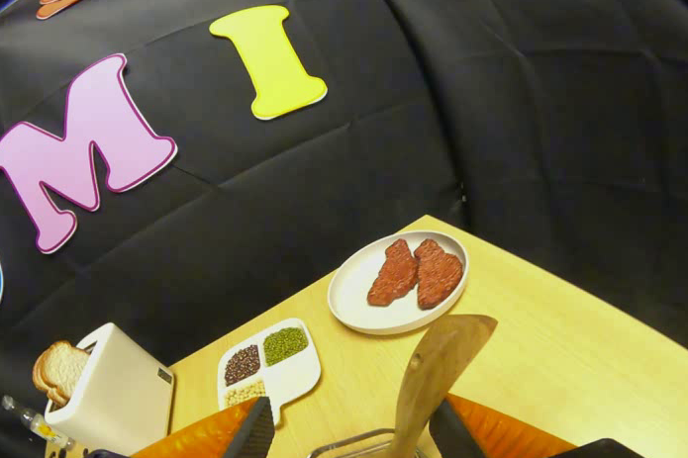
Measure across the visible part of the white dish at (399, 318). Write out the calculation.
Real size ≈ 21.2 cm
Edge pixels: (329, 306), (468, 260)
Size in the image = √((468 − 329)² + (306 − 260)²) = 146 px
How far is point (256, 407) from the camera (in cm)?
12.5
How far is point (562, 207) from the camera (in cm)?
62.5
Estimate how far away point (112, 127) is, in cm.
41.0
